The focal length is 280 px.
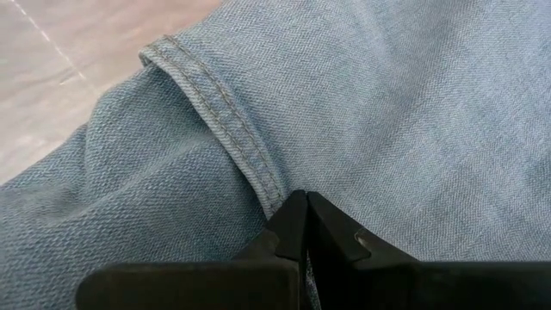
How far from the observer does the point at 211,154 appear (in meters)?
0.096

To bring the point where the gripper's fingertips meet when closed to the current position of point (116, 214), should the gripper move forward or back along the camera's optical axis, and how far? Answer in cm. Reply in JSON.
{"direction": "back", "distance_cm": 2.6}

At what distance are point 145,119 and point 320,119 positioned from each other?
0.219 feet

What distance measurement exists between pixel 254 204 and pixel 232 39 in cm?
6.3

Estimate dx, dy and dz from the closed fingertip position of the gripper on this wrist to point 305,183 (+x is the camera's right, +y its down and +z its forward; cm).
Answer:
(0.1, -0.9, 0.2)

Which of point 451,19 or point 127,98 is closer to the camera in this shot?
point 127,98

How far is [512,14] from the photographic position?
152 mm

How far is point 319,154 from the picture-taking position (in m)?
0.115

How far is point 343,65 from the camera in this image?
124mm

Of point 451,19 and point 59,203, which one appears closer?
point 59,203

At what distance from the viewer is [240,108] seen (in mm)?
101

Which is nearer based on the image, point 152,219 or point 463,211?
point 152,219

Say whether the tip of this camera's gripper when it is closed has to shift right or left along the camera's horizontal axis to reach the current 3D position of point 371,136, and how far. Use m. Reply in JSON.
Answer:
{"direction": "right", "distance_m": 0.032}

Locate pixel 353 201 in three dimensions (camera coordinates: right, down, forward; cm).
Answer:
(3.1, 1.8, 11.6)

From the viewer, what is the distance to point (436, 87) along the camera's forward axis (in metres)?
0.135

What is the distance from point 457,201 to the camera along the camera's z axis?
129 mm

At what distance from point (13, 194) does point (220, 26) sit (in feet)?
0.286

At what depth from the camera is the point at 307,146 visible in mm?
113

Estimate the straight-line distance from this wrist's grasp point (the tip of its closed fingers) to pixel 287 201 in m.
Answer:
0.015

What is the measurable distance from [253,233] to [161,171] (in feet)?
0.134

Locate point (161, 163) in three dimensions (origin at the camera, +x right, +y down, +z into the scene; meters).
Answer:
(-0.039, 0.002, 0.092)

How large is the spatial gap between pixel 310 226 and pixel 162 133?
59 mm

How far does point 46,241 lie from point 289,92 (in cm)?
9.3

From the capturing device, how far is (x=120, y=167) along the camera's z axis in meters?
0.090

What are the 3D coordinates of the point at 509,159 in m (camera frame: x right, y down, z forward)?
(0.118, 0.001, 0.141)
